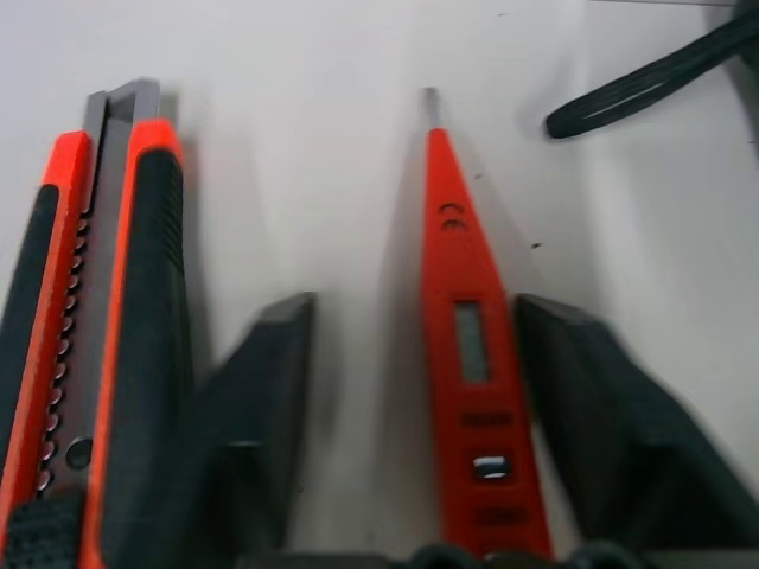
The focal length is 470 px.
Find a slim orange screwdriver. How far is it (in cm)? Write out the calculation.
Position in the image: (465, 355)
Edges: (424, 333), (509, 318)
Size in the image = √((509 − 424)² + (333 − 318)²) = 86 px
Real size ≈ 1.7 cm
Distance from the camera = focal length × real size ÷ size in the image = 470 × 1.7 ÷ 86 = 9.3 cm
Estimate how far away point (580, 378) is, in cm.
7.4
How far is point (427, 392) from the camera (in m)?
0.10
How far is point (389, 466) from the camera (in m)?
0.09
